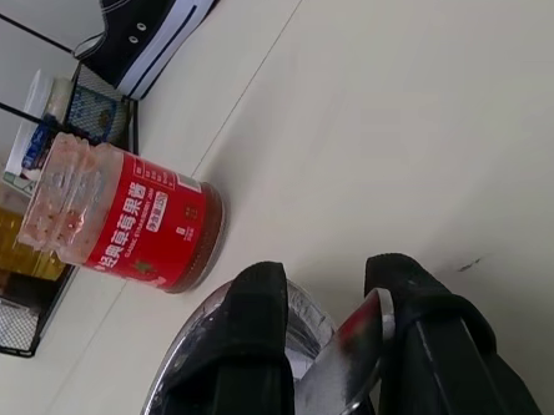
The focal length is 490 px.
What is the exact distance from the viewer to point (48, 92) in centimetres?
47.2

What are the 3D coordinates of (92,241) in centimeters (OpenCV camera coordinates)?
(-7.7, 1.4, 20.6)

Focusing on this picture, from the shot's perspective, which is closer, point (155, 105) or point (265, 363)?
point (265, 363)

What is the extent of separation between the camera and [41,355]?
1.682 feet

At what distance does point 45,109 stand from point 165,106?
0.134 meters

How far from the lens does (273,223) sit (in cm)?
20.0

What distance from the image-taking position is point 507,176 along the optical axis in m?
0.113

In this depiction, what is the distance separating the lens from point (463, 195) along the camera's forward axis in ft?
0.397

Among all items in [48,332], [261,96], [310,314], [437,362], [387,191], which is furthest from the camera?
[48,332]

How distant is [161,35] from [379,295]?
1.348 feet

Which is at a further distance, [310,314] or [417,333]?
[310,314]

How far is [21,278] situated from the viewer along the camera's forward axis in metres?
0.522

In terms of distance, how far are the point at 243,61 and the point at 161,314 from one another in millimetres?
154

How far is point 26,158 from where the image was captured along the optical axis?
0.441 meters

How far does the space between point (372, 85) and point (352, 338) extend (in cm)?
11.9

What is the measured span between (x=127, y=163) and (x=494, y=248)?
15.6 centimetres

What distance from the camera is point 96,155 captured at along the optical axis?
0.211 metres

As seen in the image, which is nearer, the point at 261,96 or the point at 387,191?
the point at 387,191

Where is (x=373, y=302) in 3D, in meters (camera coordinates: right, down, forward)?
(0.015, 0.015, 0.076)

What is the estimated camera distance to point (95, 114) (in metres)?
0.497

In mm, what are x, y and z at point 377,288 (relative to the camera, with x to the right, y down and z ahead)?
(16, 13, 78)

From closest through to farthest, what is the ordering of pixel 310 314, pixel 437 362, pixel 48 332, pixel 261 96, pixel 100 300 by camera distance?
pixel 437 362
pixel 310 314
pixel 261 96
pixel 100 300
pixel 48 332
